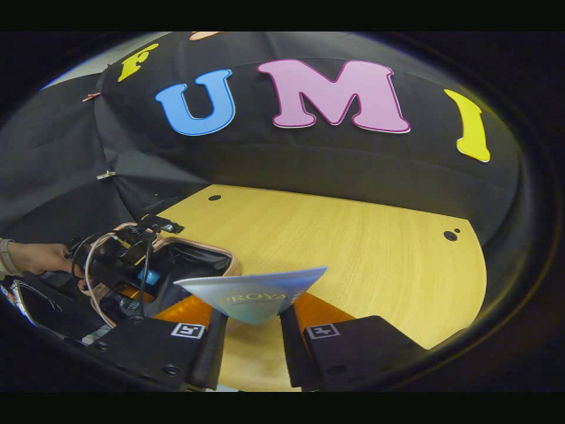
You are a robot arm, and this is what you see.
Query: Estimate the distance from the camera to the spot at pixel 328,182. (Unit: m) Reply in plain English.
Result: About 0.578 m.
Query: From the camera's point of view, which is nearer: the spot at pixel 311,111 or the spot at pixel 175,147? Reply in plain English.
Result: The spot at pixel 311,111 is closer.
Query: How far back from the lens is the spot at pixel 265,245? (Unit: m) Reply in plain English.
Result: Estimated at 0.464 m.
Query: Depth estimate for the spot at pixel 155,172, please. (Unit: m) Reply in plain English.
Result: 0.605 m, roughly.
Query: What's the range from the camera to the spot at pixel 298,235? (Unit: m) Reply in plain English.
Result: 0.477 m or so.
